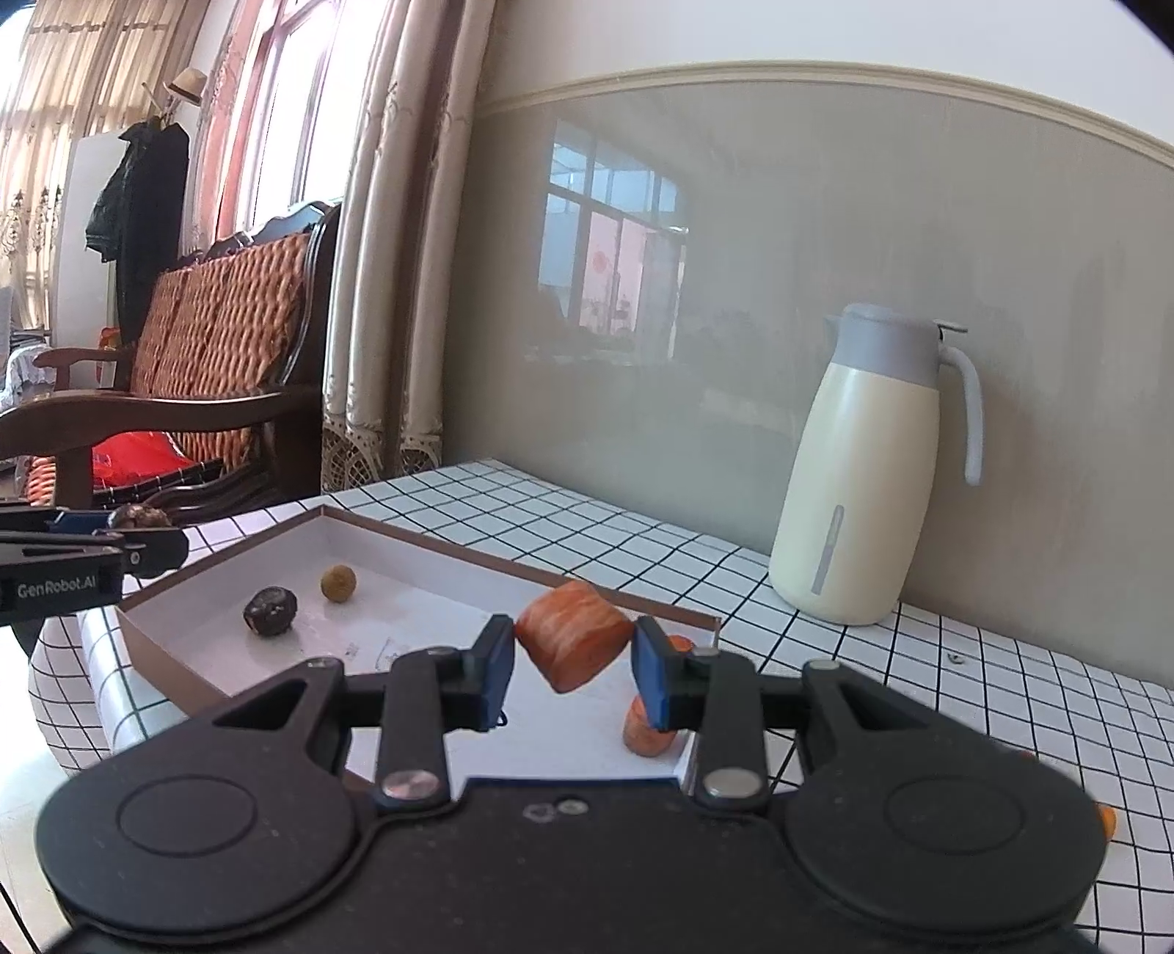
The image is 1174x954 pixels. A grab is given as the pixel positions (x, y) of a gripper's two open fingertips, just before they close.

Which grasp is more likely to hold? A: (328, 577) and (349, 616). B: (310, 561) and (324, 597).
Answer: A

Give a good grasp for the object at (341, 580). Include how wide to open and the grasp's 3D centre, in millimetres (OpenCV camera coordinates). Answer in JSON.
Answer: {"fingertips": [[308, 613], [369, 579]], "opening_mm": 68, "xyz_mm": [-174, 71, 381]}

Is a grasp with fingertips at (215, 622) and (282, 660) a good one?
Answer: No

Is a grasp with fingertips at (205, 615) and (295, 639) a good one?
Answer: No

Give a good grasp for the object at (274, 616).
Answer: [[231, 630], [313, 619]]

